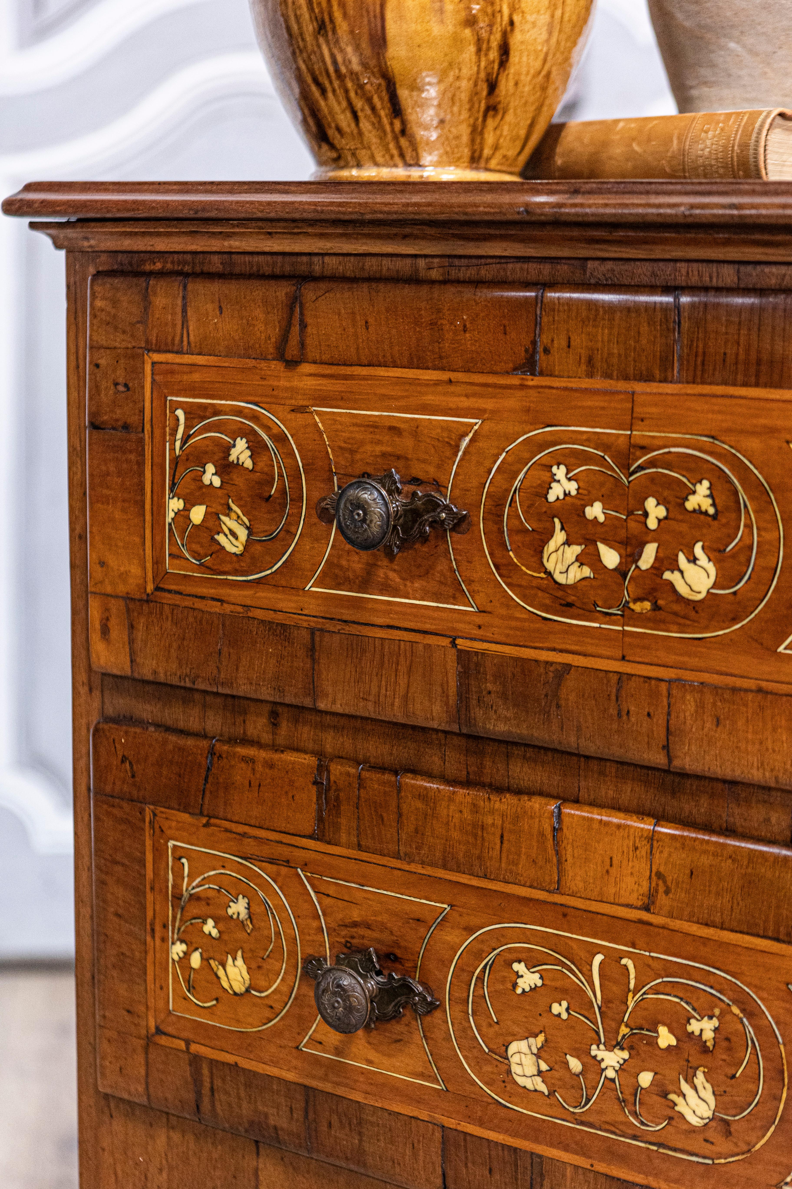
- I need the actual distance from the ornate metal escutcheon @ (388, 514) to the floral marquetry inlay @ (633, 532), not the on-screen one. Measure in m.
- 0.137 meters.
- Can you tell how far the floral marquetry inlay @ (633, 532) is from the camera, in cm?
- 90.3 centimeters.
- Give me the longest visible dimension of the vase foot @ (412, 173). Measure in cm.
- 12.5 centimeters.
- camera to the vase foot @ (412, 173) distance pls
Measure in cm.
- 102.2 centimeters.
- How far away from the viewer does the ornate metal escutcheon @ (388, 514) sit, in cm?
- 94.4 centimeters.
